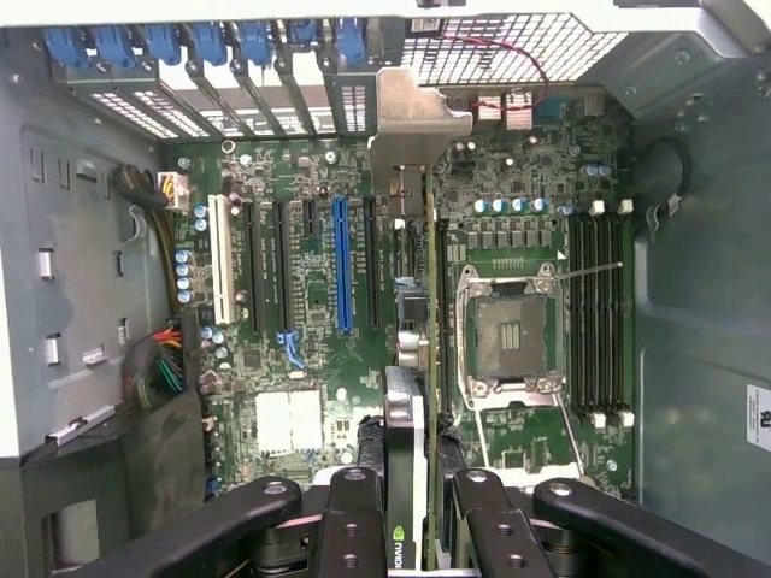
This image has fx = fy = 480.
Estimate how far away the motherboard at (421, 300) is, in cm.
33.8
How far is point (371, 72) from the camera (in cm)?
21.8
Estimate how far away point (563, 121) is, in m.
0.329
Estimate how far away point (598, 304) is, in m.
0.336
